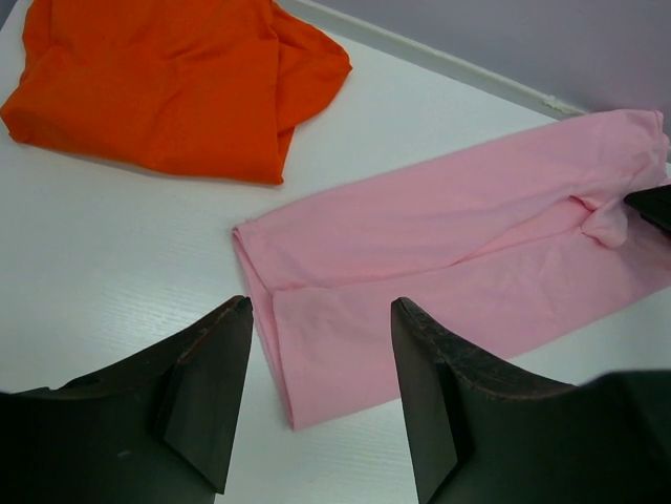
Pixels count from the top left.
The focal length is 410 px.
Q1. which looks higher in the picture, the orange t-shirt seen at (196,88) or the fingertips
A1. The orange t-shirt seen at (196,88).

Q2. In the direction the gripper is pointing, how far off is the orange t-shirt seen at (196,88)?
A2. 27 centimetres.

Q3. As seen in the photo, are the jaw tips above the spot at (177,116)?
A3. No.

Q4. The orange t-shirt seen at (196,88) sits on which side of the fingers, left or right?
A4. Left.

